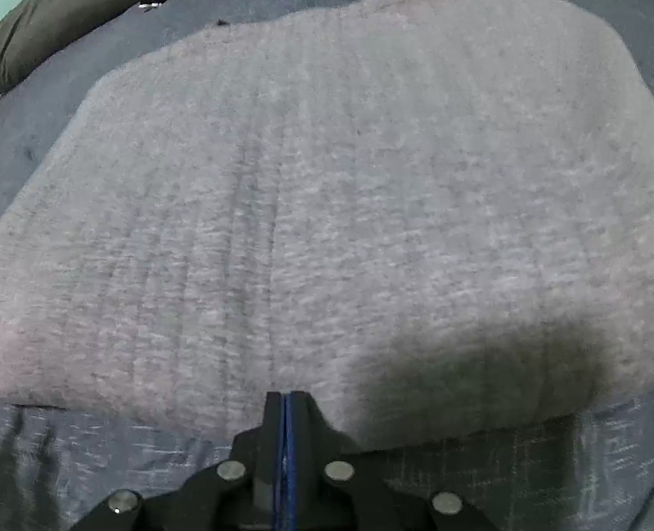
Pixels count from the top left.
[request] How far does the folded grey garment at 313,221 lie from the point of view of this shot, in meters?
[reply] ~0.125 m
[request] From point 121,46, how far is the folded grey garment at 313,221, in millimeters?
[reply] ~488 mm
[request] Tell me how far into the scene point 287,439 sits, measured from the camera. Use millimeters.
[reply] ~88 mm
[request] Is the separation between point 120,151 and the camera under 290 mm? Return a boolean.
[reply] True
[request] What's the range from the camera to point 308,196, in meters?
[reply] ~0.132 m
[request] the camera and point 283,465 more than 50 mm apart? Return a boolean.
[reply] True
